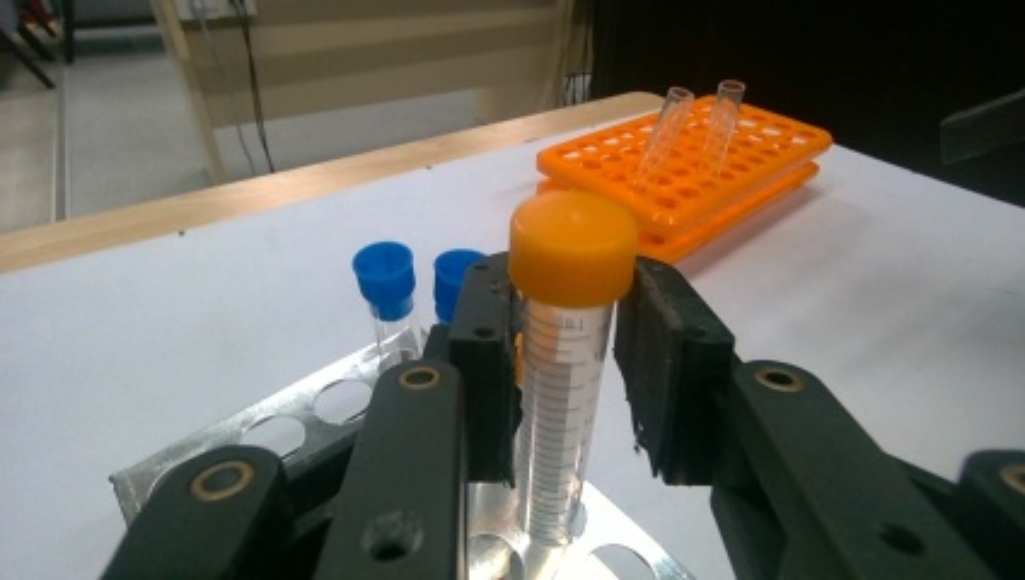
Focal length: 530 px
If the orange-capped tube located at (588, 250) should be pushed toward the blue cap located at (383, 262), do the fingers go on its right or left side in the camera image? -> Right
Suppose a straight sweep across the picture passes the blue cap located at (383, 262) and then the orange-capped tube located at (588, 250). Does it end on the right or left side? -> Right
Suppose a depth sensor's output is colored so far things are bright and near things are dark. Which of the blue cap located at (383, 262) or the orange-capped tube located at (588, 250) shows up darker? -> The orange-capped tube
Moving the orange-capped tube located at (588, 250) and the blue cap located at (383, 262) only sideways so that one eclipses the other as seen from the camera, which does the eclipsing, the blue cap located at (383, 262) or the orange-capped tube located at (588, 250)? -> The orange-capped tube
